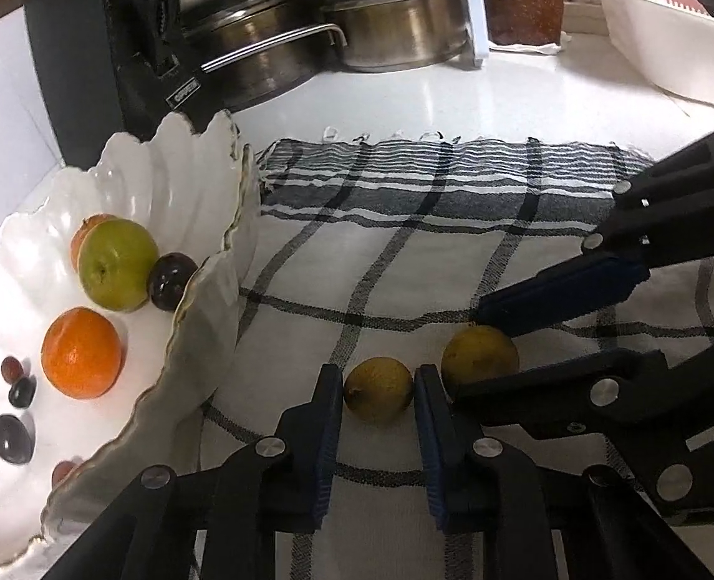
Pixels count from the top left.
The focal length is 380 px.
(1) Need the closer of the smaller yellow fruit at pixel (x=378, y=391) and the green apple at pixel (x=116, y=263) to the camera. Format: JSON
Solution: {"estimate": "smaller yellow fruit"}
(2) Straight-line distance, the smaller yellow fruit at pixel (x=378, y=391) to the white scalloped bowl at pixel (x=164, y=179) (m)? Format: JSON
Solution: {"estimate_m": 0.193}
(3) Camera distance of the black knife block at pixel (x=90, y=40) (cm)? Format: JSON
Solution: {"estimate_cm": 17.3}
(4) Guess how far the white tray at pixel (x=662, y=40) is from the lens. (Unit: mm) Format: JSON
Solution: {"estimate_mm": 198}
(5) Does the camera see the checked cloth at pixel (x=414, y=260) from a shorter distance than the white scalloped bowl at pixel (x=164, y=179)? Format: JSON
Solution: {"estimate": true}
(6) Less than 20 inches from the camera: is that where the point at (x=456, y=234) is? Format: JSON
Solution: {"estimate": true}
